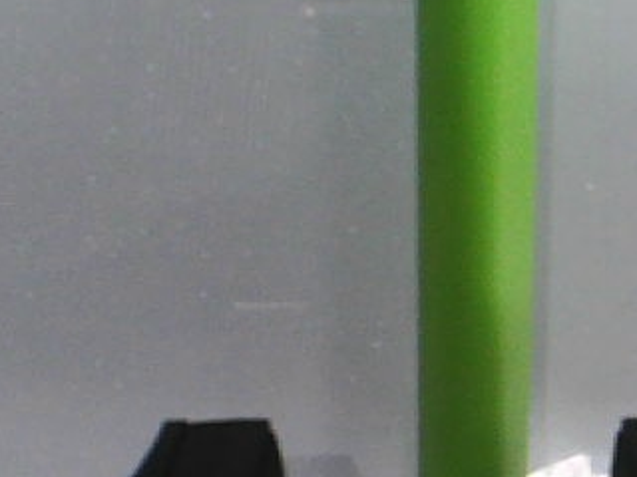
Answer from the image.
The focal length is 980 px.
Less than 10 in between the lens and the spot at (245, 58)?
Yes
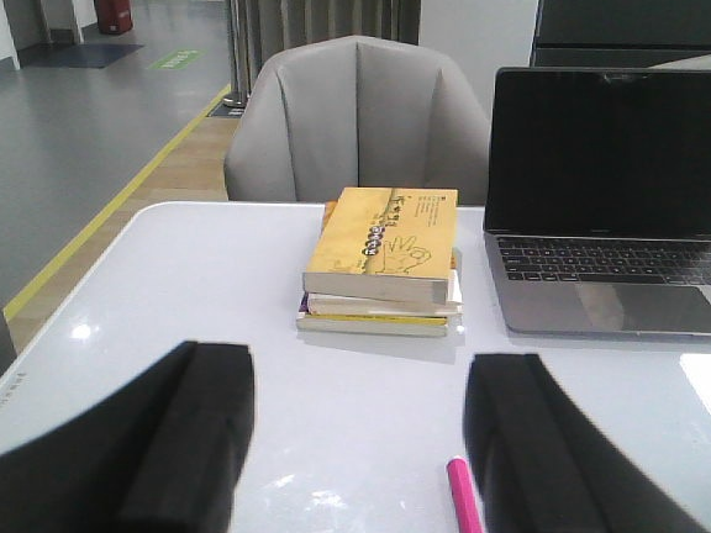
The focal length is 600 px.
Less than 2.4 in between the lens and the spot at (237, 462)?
No
